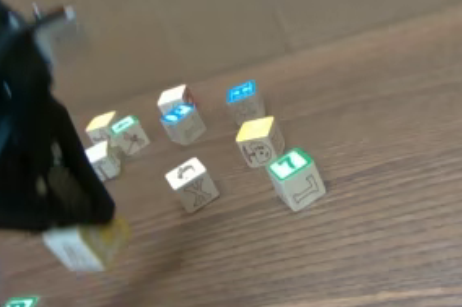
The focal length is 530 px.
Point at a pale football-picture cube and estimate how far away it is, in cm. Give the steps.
Location: (261, 138)
Edges: (239, 149), (280, 134)
Size in pixels = √((280 - 239)² + (149 - 134)²) = 44 px
True size ≈ 3.7 cm
Depth = focal length · true size / size in pixels = 530 · 3.7 / 44 = 44.6 cm
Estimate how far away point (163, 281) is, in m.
0.381
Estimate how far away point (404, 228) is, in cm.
33.9
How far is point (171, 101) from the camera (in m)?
0.571
